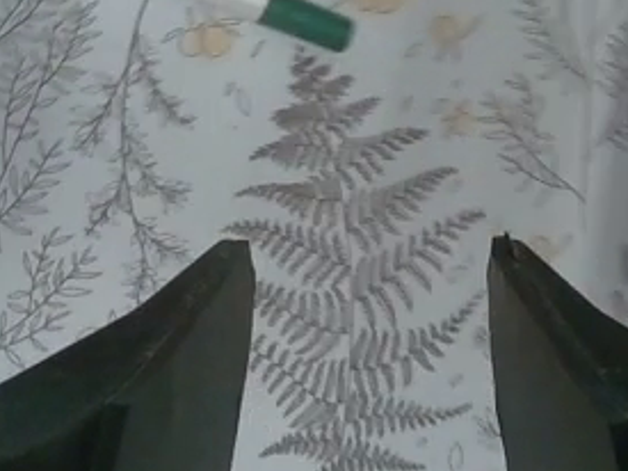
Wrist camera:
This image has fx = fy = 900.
the spot at pixel <236, 83> observed depth = 29.4 centimetres
the spot at pixel <601, 195> observed depth = 33.0 centimetres
the spot at pixel <325, 385> observed depth = 32.2 centimetres
the spot at pixel <270, 188> observed depth = 30.3 centimetres
the spot at pixel <626, 24> observed depth = 31.9 centimetres
the spot at pixel <480, 218> observed depth = 32.1 centimetres
